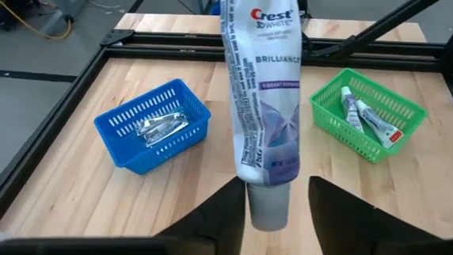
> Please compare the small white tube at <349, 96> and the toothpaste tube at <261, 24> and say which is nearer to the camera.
The toothpaste tube.
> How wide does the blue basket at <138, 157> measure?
6.0 inches.
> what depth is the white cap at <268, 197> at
3.8 inches.
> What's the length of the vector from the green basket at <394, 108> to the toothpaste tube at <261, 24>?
16.3 inches.
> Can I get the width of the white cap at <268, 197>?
0.6 inches.
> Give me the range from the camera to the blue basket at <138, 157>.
14.1 inches.
